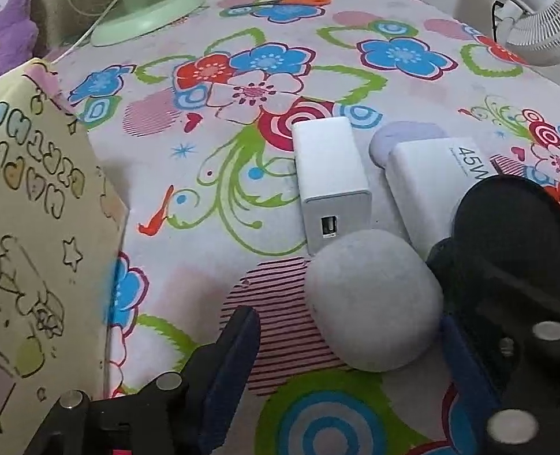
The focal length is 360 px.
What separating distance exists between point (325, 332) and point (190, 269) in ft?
0.227

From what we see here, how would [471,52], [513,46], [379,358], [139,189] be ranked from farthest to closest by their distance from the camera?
[513,46] > [471,52] > [139,189] > [379,358]

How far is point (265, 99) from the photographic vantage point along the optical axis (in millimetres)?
230

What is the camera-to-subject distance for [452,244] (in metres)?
0.112

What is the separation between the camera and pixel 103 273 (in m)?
0.144

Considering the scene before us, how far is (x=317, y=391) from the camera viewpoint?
11.6 cm

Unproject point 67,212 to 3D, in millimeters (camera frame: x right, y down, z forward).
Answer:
(-84, -5, 121)

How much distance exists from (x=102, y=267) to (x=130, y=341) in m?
0.034

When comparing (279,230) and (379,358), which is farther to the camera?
(279,230)

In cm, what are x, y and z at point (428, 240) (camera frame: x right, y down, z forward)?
(5.5, 0.5, 12.4)

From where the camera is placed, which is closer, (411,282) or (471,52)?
(411,282)

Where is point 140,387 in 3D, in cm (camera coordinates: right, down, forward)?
(-5.8, 6.3, 12.4)

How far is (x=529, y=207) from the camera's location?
0.104 metres

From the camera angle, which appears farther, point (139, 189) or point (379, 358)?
point (139, 189)

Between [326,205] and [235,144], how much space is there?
97mm

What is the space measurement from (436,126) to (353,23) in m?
0.200

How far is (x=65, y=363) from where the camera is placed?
0.100m

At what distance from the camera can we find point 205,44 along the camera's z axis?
12.38 inches

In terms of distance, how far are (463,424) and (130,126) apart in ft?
0.862

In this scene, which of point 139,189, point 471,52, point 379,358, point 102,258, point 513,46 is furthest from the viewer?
point 513,46

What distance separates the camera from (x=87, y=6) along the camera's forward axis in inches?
17.72

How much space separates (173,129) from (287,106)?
78 mm

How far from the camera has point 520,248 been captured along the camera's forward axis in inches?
3.88
